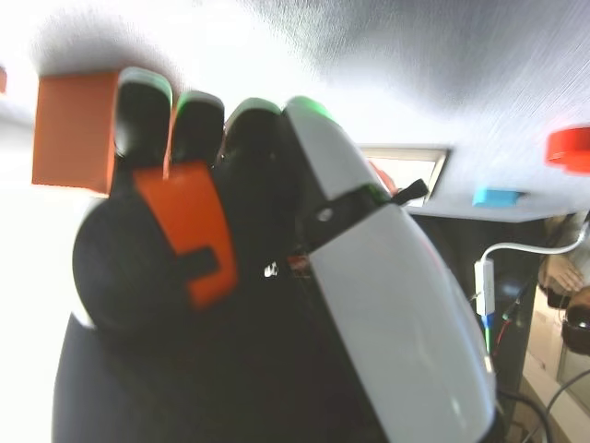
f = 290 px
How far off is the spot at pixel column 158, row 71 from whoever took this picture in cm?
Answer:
approximately 14.8 centimeters
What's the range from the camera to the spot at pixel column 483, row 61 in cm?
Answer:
approximately 11.1 centimeters
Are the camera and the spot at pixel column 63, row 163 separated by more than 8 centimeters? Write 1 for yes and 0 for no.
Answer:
1
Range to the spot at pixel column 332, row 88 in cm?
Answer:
approximately 14.8 centimeters
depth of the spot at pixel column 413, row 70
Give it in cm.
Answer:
approximately 12.4 centimeters
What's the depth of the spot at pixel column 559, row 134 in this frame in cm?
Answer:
approximately 16.0 centimeters
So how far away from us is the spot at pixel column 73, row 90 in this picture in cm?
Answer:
approximately 15.5 centimeters
